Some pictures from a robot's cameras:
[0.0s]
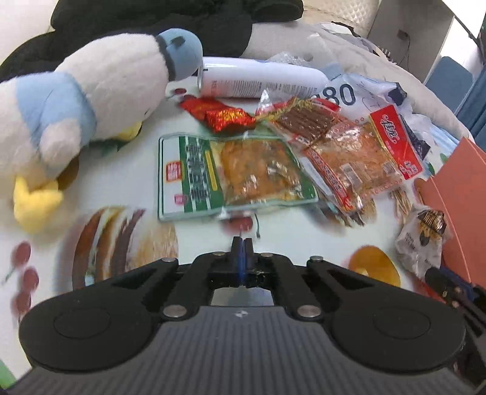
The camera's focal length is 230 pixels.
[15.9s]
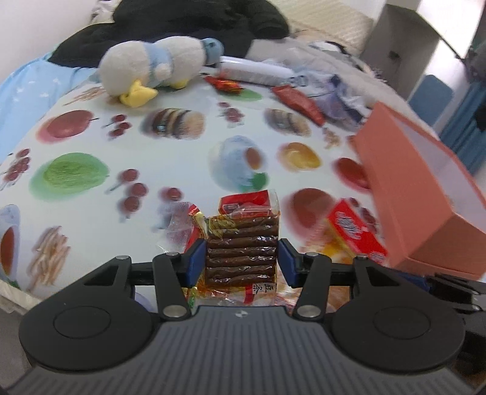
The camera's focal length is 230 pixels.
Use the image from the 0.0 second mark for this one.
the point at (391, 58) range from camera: 55.1 in
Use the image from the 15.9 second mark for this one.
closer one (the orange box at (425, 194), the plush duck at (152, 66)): the orange box
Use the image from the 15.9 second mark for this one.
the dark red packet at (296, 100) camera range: 18.5 in
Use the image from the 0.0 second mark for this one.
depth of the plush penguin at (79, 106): 4.9 in
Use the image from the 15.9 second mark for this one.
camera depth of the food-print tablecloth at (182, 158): 11.2 in
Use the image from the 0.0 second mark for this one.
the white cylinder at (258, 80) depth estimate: 11.0 in
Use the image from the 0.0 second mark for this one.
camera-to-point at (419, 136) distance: 10.6 in
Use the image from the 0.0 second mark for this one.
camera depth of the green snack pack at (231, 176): 7.9 in
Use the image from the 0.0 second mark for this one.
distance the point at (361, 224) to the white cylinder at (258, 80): 8.6 in
